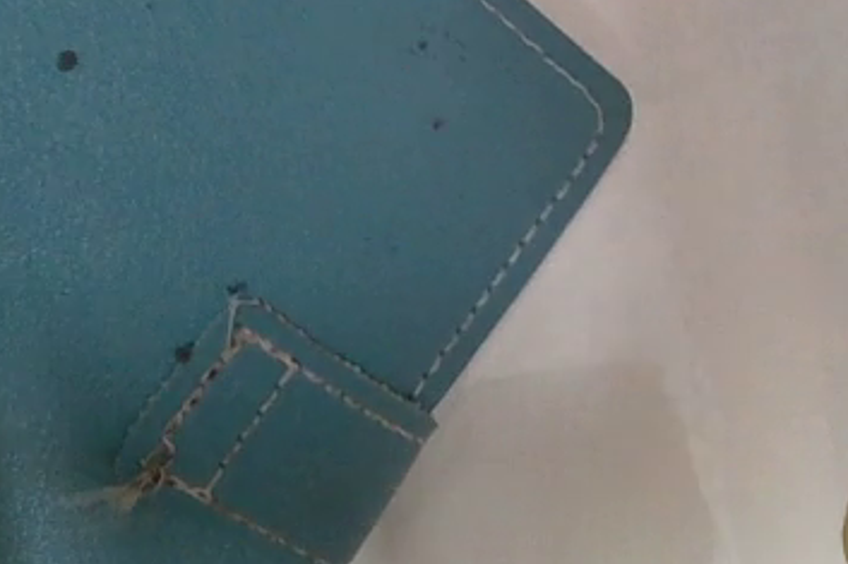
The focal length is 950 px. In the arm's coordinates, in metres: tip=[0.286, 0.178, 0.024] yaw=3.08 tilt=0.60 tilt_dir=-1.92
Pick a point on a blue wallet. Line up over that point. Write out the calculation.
Blue wallet: pixel (85, 238)
Going straight down, the gripper lands at: (372, 481)
Error right in the image ≈ -0.030 m
Error up in the image ≈ 0.024 m
Image right, in the arm's axes = (cos(yaw), sin(yaw)) = (cos(3.08), sin(3.08)) = (-0.998, 0.062)
Image up, in the arm's axes = (-sin(yaw), cos(yaw)) = (-0.062, -0.998)
Move = error right × image right + error up × image up = -0.030 × (-0.998, 0.062) + 0.024 × (-0.062, -0.998) = (0.028, -0.026) m
New position = tip + move = (0.286, 0.178) + (0.028, -0.026) = (0.314, 0.152) m
Length of the move = √(0.028² + (-0.026)²) = 0.038 m
Lined up already (within 0.02 m)? 0.038 ≥ 0.02, so no
